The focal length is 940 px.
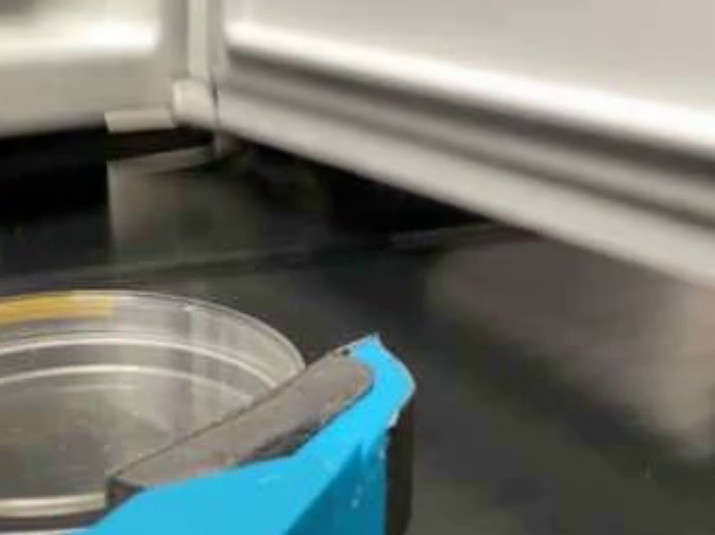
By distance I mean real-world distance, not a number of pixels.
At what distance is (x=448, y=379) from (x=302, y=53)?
0.17 meters

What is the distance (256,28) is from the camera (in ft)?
1.45

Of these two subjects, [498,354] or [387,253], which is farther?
[387,253]

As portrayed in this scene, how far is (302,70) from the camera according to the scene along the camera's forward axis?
1.357ft

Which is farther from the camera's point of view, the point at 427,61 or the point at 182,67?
the point at 182,67

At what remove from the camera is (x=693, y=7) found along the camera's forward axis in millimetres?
269

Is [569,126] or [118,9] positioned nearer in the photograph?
[569,126]

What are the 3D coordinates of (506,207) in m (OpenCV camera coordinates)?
(0.052, -0.021, 0.331)

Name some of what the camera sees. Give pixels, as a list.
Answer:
- clear round petri dish [30,402]

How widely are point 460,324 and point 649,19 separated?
0.392 ft

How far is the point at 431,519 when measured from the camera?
221 mm

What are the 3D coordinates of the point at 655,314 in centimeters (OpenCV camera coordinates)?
(11.2, 1.8, 35.5)

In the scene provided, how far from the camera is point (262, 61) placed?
44.0 cm

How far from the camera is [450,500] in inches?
9.04

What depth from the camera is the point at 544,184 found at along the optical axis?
31.8 cm

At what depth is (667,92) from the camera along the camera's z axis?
280mm

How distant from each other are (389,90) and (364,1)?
4.1 centimetres

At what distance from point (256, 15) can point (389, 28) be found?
3.90 inches
